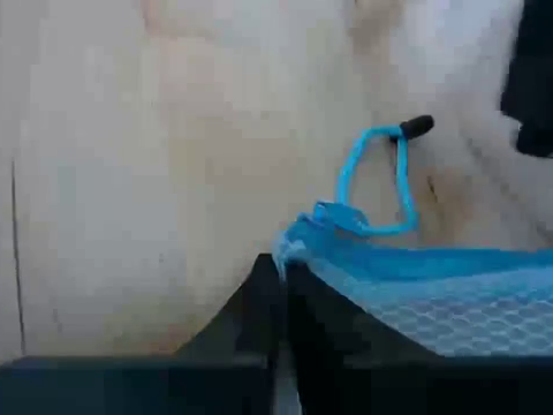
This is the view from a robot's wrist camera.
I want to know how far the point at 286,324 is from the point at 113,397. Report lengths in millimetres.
around 63 millimetres
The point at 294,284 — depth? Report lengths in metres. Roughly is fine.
around 0.09 metres
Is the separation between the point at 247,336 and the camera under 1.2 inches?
no
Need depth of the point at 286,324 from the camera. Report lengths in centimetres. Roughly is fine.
around 9 centimetres
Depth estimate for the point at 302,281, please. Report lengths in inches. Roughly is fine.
around 4 inches
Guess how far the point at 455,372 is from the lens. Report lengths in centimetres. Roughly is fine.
around 4 centimetres
